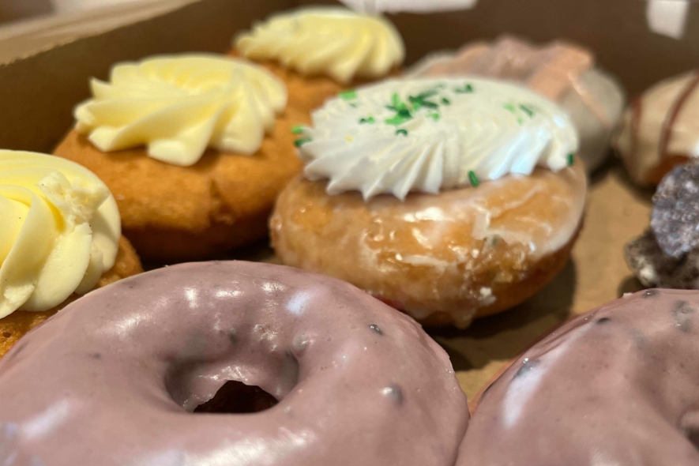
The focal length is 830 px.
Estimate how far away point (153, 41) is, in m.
0.313
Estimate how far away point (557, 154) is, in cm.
24.1
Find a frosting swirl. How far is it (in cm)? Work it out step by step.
Location: (434, 137)
Edges: (302, 147), (573, 127)
Apparent span = sqrt((573 - 302)^2 + (147 - 127)^2) = 272 px
Physical span: about 7.7 cm
Depth = focal length * physical span / apparent span = 830 * 7.7 / 272 = 23.5 cm
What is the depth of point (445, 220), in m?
0.222
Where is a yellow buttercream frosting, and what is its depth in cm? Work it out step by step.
Location: (183, 107)
Edges: (74, 114), (286, 101)
Apparent span = sqrt((286 - 74)^2 + (114 - 101)^2) = 212 px
Physical span: about 6.6 cm
Depth = focal length * physical span / apparent span = 830 * 6.6 / 212 = 25.8 cm
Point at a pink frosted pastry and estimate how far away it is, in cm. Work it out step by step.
Location: (546, 80)
Edges: (430, 55), (621, 114)
Apparent span = sqrt((621 - 430)^2 + (114 - 55)^2) = 200 px
Physical span: about 7.8 cm
Depth = focal length * physical span / apparent span = 830 * 7.8 / 200 = 32.4 cm
